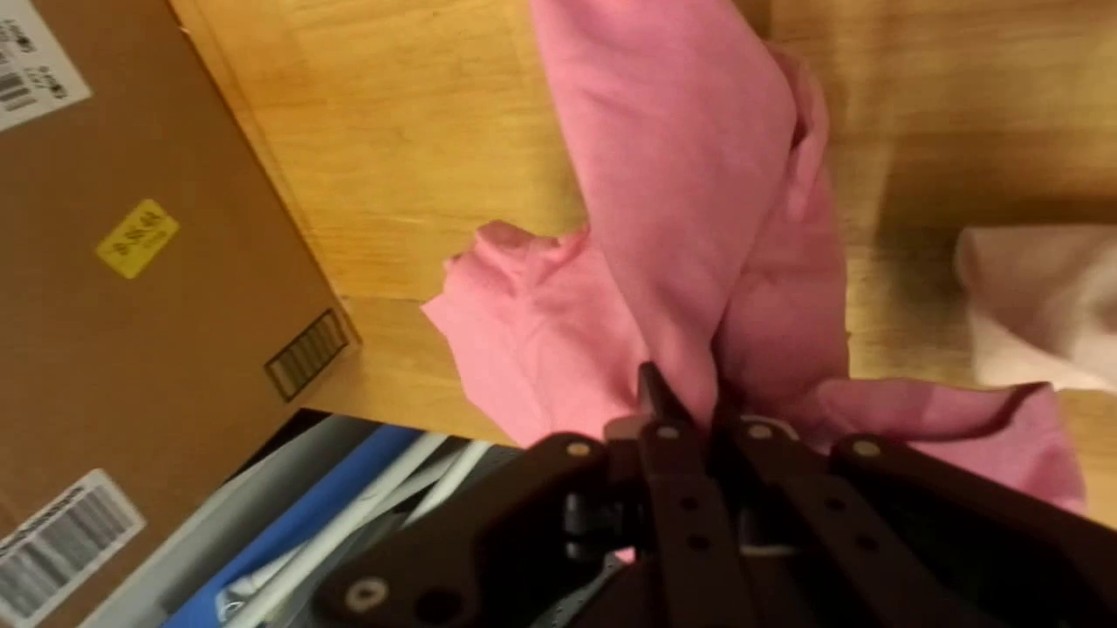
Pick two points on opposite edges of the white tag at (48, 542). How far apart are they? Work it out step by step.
Real span ≈ 4.8 cm
Edges: (28, 520), (83, 581)
Span in pixels = √((83 - 28)² + (581 - 520)²) = 82 px
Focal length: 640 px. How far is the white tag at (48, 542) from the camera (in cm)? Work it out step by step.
Distance = focal length · real span / span in pixels = 640 · 4.8 / 82 = 37.5 cm
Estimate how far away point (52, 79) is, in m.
0.353
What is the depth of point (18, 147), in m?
0.339
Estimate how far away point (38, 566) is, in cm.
34.6
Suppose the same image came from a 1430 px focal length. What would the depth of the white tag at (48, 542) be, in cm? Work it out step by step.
Distance = focal length · real span / span in pixels = 1430 · 4.8 / 82 = 83.7 cm
